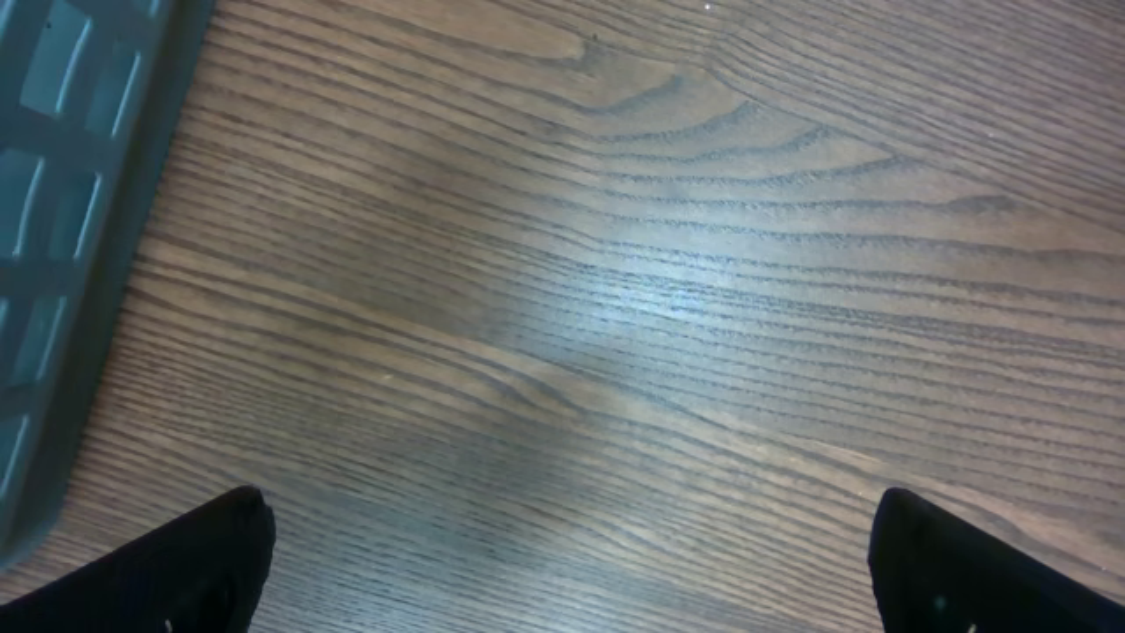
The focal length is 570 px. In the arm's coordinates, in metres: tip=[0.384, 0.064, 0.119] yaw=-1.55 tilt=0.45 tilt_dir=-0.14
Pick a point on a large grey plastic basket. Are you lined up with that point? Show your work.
Large grey plastic basket: at (95, 53)
Going straight down, the gripper lands at: (536, 400)
Offset right in the picture ≈ -0.116 m
Offset up in the picture ≈ 0.099 m
Picture right, in the arm's axes = (cos(yaw), sin(yaw)) = (cos(-1.55), sin(-1.55)) = (0.021, -1.000)
Picture up, in the arm's axes = (-sin(yaw), cos(yaw)) = (1.000, 0.021)
Move = offset right × picture right + offset up × picture up = -0.116 × (0.021, -1.000) + 0.099 × (1.000, 0.021) = (0.097, 0.118) m
Goal = tip + move = (0.384, 0.064) + (0.097, 0.118) = (0.481, 0.182) m
Distance to move = √(0.097² + 0.118²) = 0.153 m
Lined up (within 0.02 m)? 0.153 ≥ 0.02, so no
